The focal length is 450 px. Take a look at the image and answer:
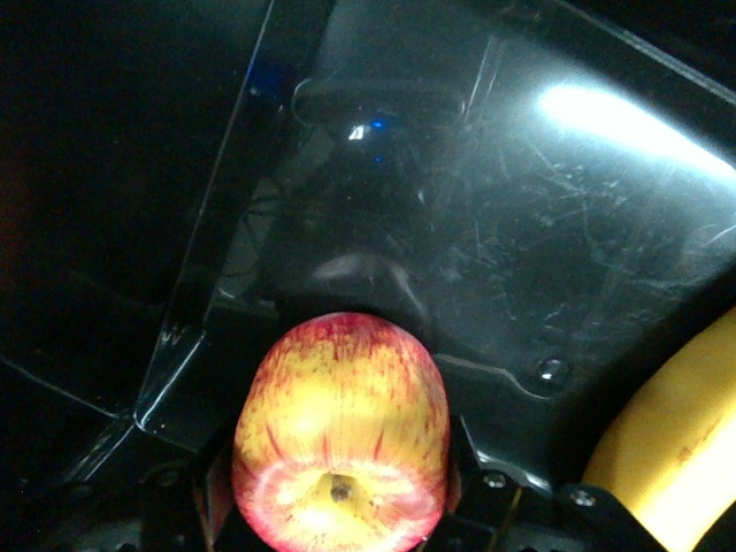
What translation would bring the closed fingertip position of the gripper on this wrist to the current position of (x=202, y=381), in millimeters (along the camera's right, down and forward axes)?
(-62, -19, 27)

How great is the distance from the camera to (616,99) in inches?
5.67

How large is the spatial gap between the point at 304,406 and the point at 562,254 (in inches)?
4.24

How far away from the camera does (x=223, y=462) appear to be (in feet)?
0.426

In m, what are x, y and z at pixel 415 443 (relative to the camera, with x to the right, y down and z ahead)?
(0.012, 0.044, 0.121)

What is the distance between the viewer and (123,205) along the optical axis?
0.156 metres

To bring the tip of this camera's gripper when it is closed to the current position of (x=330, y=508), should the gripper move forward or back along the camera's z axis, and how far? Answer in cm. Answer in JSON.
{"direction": "back", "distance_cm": 3.7}

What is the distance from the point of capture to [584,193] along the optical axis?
0.155m

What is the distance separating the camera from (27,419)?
18.2 centimetres

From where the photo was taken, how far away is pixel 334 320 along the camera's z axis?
0.149 meters

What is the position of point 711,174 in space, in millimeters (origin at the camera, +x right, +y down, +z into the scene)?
(116, -37, 151)

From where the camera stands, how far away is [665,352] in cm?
17.6

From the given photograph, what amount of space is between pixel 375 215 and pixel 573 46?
83 mm

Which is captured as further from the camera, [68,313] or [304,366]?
[68,313]

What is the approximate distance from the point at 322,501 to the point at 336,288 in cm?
7.6

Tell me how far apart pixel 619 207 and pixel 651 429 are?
8.1 cm

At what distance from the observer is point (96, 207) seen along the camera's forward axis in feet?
0.504

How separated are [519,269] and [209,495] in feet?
0.412

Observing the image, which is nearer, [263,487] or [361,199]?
[263,487]

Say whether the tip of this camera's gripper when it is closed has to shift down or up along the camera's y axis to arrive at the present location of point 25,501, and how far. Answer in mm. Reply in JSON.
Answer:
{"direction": "down", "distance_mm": 27}

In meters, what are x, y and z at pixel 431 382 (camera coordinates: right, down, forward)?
(0.019, 0.032, 0.140)

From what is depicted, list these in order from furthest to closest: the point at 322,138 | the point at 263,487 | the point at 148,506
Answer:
the point at 322,138
the point at 263,487
the point at 148,506

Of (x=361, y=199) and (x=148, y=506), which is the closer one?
(x=148, y=506)

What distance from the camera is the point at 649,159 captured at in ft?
0.493

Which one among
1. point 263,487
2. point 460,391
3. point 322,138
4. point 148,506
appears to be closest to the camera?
point 148,506

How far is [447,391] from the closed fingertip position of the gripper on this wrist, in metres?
0.050

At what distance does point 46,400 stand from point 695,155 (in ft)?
0.867
